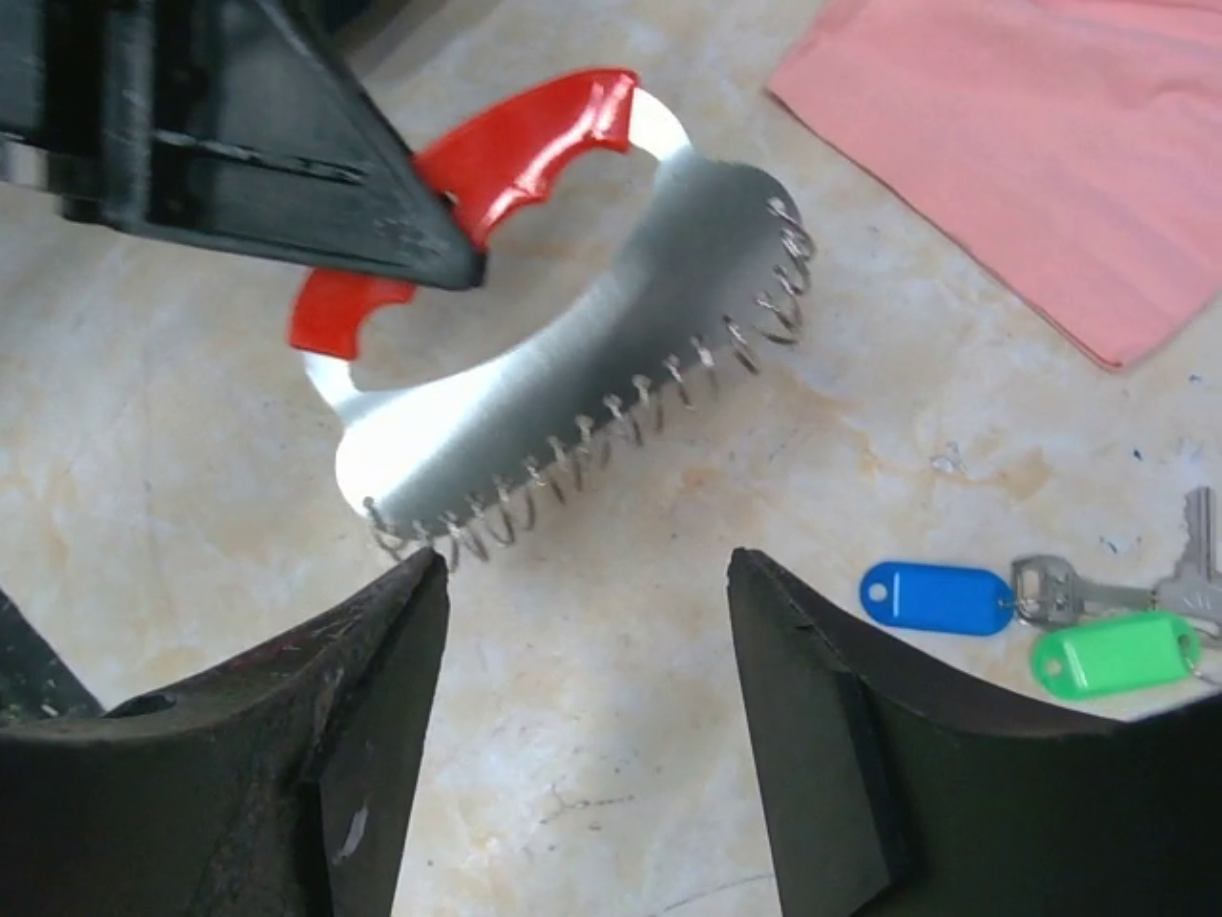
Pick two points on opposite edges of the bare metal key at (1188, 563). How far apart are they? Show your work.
Physical size ≈ 4.0 cm
Edges: (1188, 495), (1188, 616)
Size in the image = 616 - 495 = 121 px
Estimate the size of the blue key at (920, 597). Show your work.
Physical size ≈ 4.8 cm
Edges: (859, 592), (1011, 605)
Size in the image = √((1011 - 859)² + (605 - 592)²) = 153 px
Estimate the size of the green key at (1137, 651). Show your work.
Physical size ≈ 5.0 cm
Edges: (1034, 671), (1199, 640)
Size in the image = √((1199 - 1034)² + (671 - 640)²) = 168 px
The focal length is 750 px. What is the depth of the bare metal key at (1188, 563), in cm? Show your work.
Depth = focal length × physical size / size in the image = 750 × 4.0 / 121 = 24.8 cm
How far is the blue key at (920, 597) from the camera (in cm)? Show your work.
Depth = focal length × physical size / size in the image = 750 × 4.8 / 153 = 23.5 cm
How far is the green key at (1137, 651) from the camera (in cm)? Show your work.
Depth = focal length × physical size / size in the image = 750 × 5.0 / 168 = 22.3 cm
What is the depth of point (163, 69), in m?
0.170
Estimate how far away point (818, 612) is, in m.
0.106
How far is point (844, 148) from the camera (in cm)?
30.0
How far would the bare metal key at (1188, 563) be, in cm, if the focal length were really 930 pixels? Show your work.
Depth = focal length × physical size / size in the image = 930 × 4.0 / 121 = 30.7 cm
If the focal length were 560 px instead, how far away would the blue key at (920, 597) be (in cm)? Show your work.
Depth = focal length × physical size / size in the image = 560 × 4.8 / 153 = 17.6 cm
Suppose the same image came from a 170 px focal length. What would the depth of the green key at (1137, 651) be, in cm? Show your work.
Depth = focal length × physical size / size in the image = 170 × 5.0 / 168 = 5.1 cm
